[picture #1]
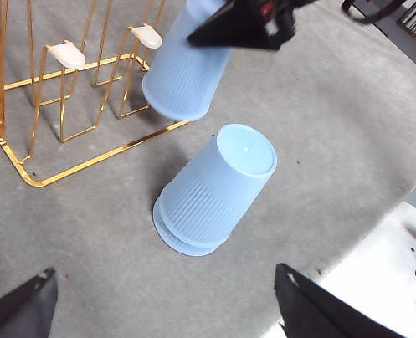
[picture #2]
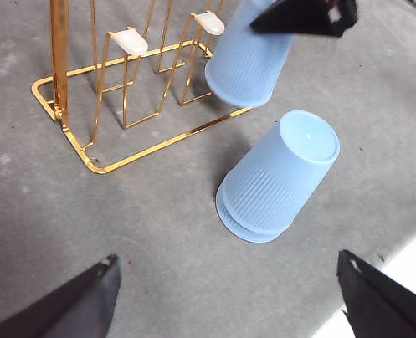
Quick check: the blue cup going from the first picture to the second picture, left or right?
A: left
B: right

B

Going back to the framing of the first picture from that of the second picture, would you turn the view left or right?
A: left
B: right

B

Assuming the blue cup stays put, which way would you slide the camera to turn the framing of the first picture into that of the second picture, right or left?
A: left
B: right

A

